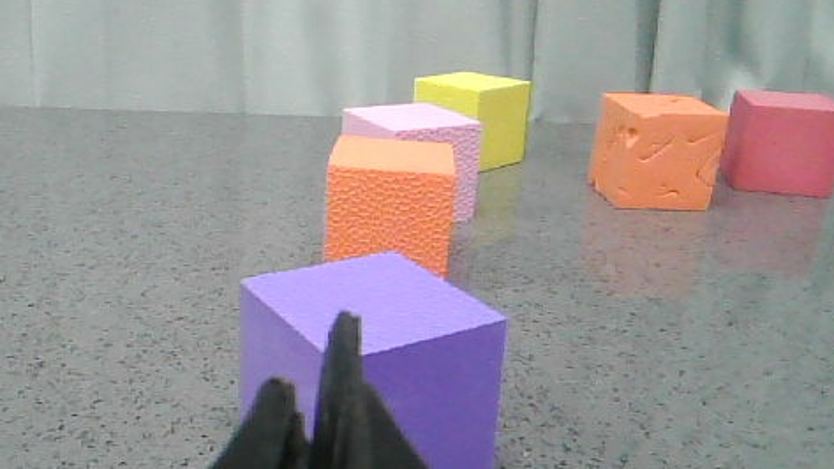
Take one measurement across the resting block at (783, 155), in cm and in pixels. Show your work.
Physical size: about 6.9 cm
Edge pixels: (780, 193), (789, 93)
Apparent size = sqrt((789 - 780)^2 + (193 - 93)^2) = 100 px
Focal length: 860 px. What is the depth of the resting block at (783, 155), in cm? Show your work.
Depth = focal length * physical size / apparent size = 860 * 6.9 / 100 = 59.3 cm
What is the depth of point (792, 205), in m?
0.570
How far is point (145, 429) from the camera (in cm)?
29.6
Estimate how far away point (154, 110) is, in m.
0.774
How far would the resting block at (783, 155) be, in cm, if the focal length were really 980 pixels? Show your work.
Depth = focal length * physical size / apparent size = 980 * 6.9 / 100 = 67.6 cm
